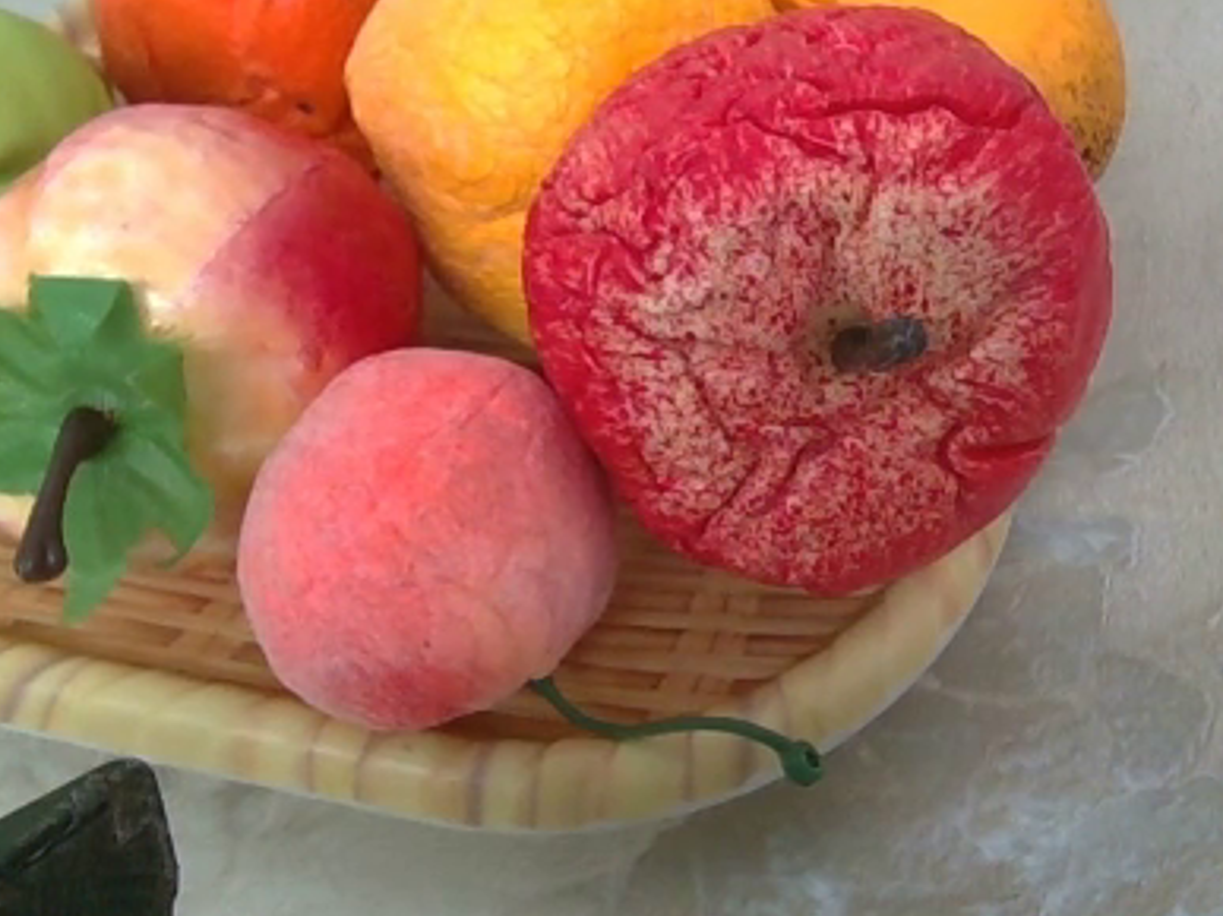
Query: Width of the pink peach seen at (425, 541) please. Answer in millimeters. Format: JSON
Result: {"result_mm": 39}
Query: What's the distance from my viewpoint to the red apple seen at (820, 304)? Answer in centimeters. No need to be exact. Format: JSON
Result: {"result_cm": 12}
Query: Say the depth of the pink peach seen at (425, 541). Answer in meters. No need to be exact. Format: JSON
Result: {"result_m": 0.13}
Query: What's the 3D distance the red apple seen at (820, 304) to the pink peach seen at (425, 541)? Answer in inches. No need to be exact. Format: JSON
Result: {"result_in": 2}
